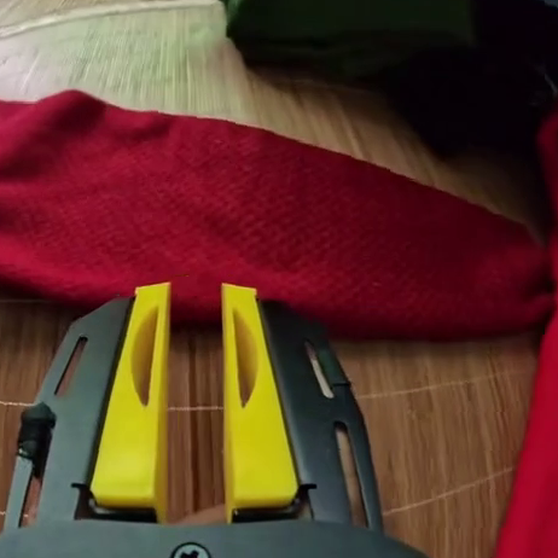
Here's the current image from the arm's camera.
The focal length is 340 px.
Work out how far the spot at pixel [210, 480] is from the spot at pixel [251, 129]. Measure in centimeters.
23.6 centimeters

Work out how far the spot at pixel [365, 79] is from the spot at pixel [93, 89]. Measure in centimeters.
28.9 centimeters

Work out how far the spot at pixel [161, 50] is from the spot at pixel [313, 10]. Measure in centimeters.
17.1 centimeters

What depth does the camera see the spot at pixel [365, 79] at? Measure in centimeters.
34.4 centimeters

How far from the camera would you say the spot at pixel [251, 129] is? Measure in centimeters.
24.5 centimeters

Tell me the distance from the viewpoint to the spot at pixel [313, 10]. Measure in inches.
11.0 inches

